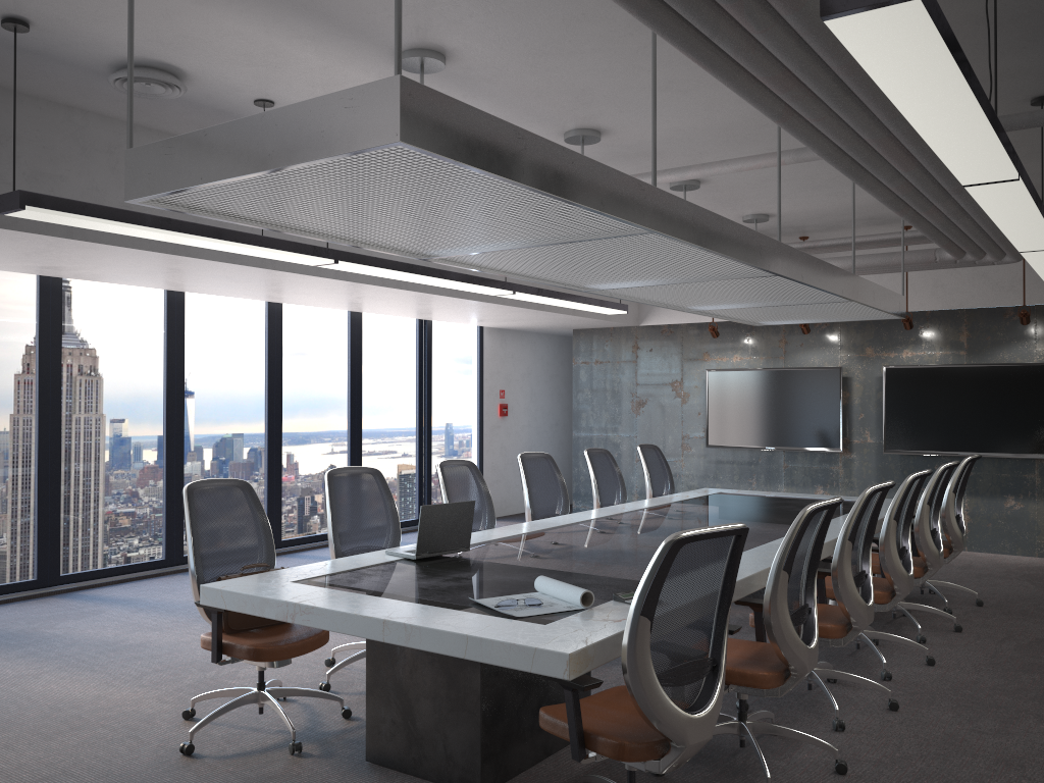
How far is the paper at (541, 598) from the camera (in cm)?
360.2
